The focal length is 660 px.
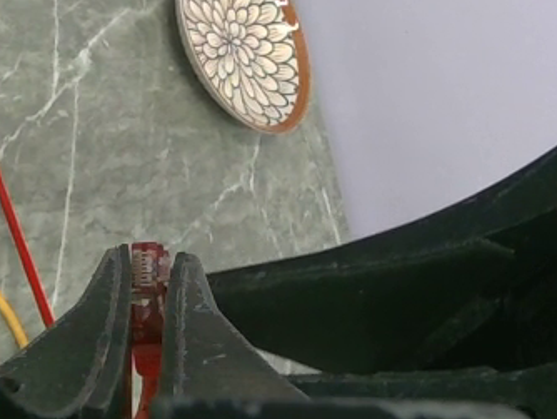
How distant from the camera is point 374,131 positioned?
0.814 m

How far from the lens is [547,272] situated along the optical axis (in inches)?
7.01

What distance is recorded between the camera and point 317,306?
18.2cm

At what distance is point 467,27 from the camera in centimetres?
74.8

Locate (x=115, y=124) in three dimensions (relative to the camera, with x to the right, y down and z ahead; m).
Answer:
(-0.128, -0.067, 0.501)

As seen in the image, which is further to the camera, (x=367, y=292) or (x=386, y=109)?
(x=386, y=109)

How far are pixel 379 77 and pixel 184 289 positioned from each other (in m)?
0.725

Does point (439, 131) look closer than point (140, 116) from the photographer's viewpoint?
No

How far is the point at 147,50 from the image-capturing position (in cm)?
55.2

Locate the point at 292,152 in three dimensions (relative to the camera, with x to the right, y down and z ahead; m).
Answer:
(0.014, -0.062, 0.718)

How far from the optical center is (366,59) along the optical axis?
810 mm

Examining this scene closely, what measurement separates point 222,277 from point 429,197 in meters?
0.639

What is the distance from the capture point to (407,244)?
17.6 cm

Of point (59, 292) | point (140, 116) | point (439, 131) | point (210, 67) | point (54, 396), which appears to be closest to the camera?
point (54, 396)

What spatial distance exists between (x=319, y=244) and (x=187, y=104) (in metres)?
0.231

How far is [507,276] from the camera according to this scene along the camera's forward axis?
17.8 centimetres

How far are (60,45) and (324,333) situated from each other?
0.366 meters

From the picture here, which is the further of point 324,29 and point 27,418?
point 324,29

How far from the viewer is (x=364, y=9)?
80.5 cm

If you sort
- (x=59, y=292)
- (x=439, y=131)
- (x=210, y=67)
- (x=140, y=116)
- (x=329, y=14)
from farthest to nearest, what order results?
(x=329, y=14) > (x=439, y=131) > (x=210, y=67) > (x=140, y=116) > (x=59, y=292)

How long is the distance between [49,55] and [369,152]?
0.458 m

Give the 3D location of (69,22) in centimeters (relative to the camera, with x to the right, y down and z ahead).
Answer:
(-16.0, -14.4, 48.1)

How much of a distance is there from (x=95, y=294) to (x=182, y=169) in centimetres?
45.4
